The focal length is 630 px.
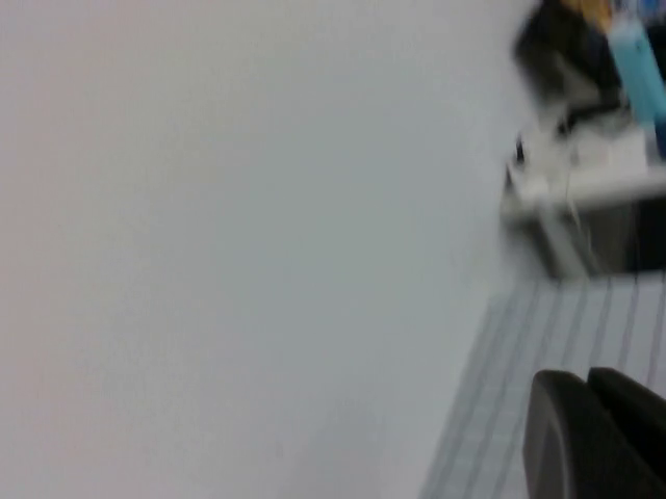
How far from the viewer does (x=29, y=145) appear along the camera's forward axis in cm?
44.3

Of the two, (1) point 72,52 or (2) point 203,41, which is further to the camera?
(2) point 203,41

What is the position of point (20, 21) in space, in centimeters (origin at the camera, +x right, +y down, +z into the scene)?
(-21.9, -16.3, 44.3)

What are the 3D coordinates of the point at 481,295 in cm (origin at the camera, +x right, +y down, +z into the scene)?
(22.2, 6.2, 96.9)

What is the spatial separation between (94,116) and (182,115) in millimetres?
85

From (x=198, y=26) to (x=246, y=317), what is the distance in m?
0.27

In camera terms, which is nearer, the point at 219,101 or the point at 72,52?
the point at 72,52

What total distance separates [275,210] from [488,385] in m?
0.43

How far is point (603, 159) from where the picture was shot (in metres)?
1.07

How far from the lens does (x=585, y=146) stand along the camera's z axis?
1.12 meters

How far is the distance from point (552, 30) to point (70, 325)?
3.491 feet

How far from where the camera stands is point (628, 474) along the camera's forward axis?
0.08 metres

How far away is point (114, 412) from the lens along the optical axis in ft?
1.56

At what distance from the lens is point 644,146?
103.4 cm

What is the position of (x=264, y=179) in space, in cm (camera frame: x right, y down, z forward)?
(-7.0, -7.5, 62.0)

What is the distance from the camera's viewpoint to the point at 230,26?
60.2 cm

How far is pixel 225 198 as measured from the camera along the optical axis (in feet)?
1.89

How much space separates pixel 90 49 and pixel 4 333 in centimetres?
22.0

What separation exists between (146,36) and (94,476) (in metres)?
0.35

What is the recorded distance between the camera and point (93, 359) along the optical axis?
463 millimetres

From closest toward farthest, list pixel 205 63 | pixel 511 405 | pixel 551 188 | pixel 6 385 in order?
1. pixel 6 385
2. pixel 205 63
3. pixel 511 405
4. pixel 551 188

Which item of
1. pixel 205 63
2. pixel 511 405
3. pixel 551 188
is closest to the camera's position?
pixel 205 63

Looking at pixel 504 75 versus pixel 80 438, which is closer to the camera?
pixel 80 438
